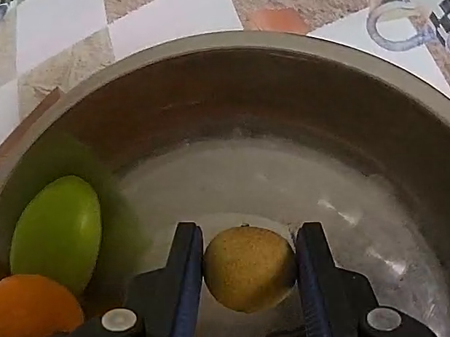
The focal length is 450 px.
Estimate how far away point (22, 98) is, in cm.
22.9
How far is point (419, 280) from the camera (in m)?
0.136
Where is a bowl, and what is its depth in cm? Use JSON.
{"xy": [416, 180], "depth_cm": 13.9}
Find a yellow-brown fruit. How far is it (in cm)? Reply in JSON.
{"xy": [247, 268], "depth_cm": 11.1}
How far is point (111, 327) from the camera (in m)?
0.074
